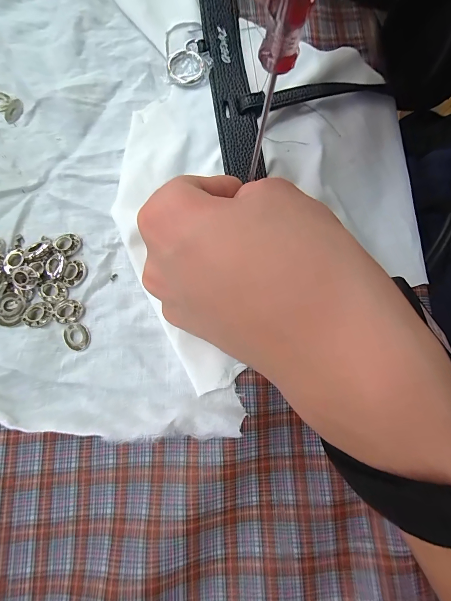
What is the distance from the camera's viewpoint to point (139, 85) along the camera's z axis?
0.192 m

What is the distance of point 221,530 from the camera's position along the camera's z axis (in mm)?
144

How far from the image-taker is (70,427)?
138 millimetres

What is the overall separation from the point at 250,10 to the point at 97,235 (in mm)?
211

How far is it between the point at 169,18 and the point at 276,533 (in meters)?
0.343

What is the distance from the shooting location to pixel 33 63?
0.623 ft

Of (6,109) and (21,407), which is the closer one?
(21,407)

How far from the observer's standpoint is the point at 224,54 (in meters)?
0.195

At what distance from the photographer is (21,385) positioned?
0.494 ft

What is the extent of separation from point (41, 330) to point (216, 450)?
0.400 ft

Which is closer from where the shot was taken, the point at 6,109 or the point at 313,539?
the point at 313,539

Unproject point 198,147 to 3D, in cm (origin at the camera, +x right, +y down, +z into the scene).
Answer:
(-1.8, -10.3, 18.4)

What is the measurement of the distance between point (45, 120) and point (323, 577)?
32.0 cm

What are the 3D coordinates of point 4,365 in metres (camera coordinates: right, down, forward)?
(-0.119, 0.035, 0.147)

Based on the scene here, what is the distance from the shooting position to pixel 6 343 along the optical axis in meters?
0.154

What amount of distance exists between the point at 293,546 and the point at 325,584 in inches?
0.98

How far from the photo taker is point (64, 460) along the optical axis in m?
0.150

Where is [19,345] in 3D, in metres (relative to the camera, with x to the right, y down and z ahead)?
(-0.116, 0.026, 0.154)

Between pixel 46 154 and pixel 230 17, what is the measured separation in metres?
0.165

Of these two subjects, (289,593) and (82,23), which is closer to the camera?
(289,593)

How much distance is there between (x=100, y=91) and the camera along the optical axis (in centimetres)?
19.1
